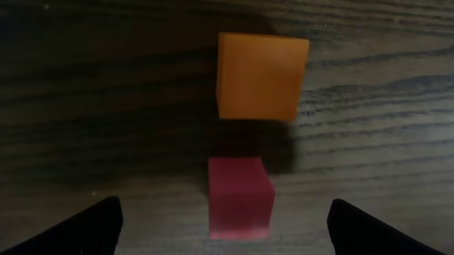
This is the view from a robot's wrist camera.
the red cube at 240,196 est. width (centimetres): 2.5
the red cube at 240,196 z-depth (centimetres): 8.7
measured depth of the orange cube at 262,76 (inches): 2.8
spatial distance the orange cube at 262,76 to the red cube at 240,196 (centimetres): 4.5
